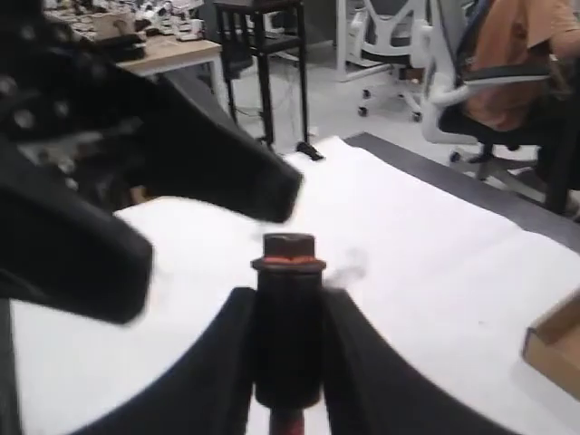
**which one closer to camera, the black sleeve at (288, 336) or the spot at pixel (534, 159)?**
the black sleeve at (288, 336)

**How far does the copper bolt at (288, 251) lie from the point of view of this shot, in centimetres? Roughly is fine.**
12 centimetres

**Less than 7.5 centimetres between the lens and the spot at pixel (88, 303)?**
no

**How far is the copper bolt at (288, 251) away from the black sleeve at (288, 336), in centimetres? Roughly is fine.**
2 centimetres

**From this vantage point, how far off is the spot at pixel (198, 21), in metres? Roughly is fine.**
1.92 metres

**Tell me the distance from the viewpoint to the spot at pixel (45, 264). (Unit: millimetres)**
111 millimetres

